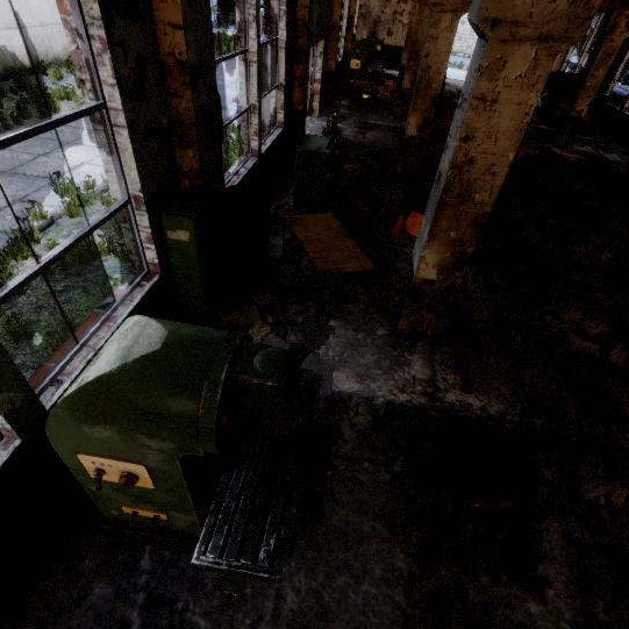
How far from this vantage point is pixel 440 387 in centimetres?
448

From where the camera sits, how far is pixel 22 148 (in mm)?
8912

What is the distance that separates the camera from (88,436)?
209 cm

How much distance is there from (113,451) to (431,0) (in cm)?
927

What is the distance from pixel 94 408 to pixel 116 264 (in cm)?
465

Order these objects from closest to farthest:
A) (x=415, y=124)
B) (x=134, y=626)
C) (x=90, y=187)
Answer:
(x=134, y=626)
(x=90, y=187)
(x=415, y=124)

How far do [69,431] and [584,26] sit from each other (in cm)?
443

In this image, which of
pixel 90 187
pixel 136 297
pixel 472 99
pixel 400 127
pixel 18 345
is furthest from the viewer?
pixel 400 127

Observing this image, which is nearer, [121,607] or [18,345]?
[121,607]

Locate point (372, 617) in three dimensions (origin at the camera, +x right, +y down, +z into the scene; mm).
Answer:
(449, 2302, 2752)

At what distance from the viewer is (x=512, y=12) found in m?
2.76

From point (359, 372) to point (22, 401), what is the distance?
126 inches

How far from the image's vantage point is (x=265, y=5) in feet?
104

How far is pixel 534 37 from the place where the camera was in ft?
9.28

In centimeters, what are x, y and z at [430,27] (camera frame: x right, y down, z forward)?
(238, -581, 754)

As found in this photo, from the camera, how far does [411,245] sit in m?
7.02

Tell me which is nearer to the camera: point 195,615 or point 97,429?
point 97,429

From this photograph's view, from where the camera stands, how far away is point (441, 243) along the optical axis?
405 cm

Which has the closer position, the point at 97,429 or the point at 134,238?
the point at 97,429

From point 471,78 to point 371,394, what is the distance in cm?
329

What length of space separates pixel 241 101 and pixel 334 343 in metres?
4.40

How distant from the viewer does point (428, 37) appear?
7.66 meters

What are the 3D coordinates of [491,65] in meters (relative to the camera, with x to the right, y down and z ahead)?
(1.44, -2.02, 2.99)
